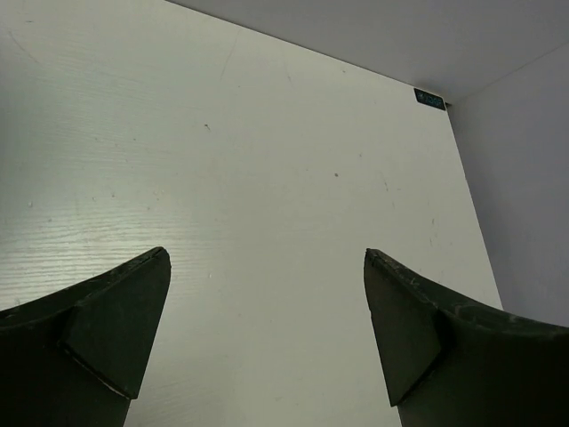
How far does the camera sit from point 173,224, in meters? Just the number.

0.367

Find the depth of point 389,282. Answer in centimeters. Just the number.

11.3

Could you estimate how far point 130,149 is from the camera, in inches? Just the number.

14.2

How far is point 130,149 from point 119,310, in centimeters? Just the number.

29.5

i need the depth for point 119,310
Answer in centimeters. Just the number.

10.3

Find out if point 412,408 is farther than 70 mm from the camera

Yes.

